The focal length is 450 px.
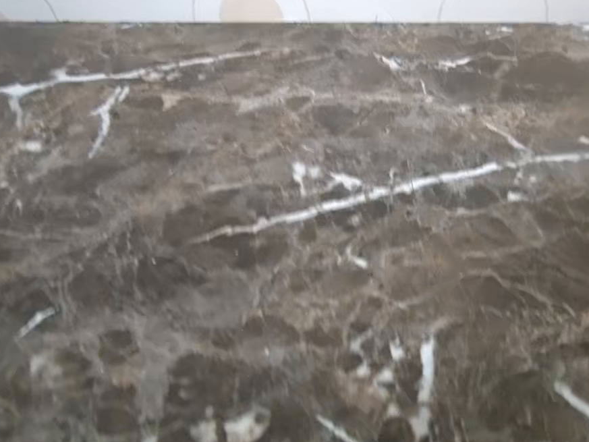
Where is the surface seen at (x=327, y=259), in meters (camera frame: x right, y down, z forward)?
(0.018, 0.018, 0.229)

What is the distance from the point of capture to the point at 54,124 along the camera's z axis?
0.34 metres

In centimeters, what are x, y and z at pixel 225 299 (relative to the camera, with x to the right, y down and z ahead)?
(-2.9, 3.3, 22.6)

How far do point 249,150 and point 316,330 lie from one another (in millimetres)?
127

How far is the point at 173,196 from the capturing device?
0.908 feet

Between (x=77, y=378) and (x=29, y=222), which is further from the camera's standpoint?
(x=29, y=222)

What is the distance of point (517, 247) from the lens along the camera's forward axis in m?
0.21

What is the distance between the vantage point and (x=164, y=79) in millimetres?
357

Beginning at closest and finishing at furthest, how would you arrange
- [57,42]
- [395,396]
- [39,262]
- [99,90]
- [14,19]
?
[395,396]
[39,262]
[99,90]
[57,42]
[14,19]

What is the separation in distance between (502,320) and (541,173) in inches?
3.87

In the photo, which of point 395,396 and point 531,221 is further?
point 531,221

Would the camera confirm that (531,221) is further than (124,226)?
No

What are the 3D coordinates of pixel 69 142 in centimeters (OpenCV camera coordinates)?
(-12.9, -4.5, 32.3)

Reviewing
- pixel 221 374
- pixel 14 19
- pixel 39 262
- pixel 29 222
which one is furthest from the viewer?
pixel 14 19

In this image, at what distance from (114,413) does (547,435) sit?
0.548 ft

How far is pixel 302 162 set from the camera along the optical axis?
278 mm

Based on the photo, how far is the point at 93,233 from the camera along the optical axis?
0.27 meters

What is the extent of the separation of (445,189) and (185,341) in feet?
0.48

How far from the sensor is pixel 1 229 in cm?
28.0

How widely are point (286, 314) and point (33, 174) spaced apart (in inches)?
7.02

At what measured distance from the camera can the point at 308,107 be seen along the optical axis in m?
0.31

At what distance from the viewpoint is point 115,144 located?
0.32 meters

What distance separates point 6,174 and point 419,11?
1.066 ft
